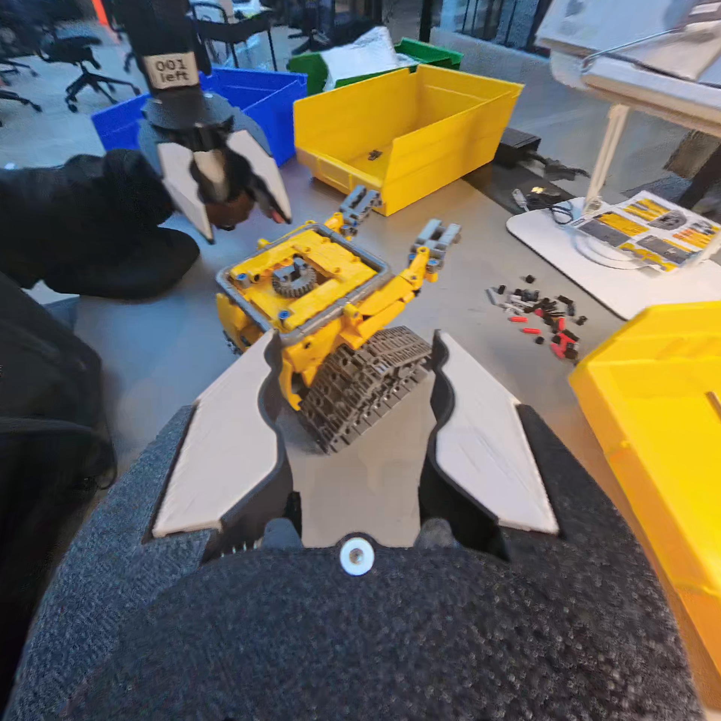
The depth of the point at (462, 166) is 48.9 cm.
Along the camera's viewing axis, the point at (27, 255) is 33.8 cm out.
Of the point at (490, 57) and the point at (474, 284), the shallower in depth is the point at (474, 284).
